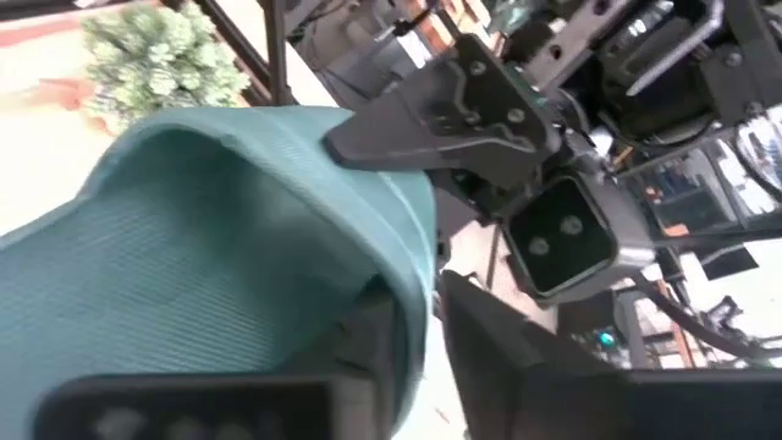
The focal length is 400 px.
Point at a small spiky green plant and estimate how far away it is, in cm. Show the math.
Position in the image: (160, 55)
Edge pixels: (88, 77), (226, 46)
Size in the image = √((226 - 88)² + (77 - 46)²) = 141 px
Real size ≈ 12.2 cm
Distance from the camera = focal length · real size / size in the image = 400 · 12.2 / 141 = 34.6 cm
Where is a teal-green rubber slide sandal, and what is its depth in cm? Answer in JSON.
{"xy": [209, 245], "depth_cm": 13.3}
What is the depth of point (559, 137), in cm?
14.2
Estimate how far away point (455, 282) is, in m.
0.10
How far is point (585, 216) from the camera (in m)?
0.15
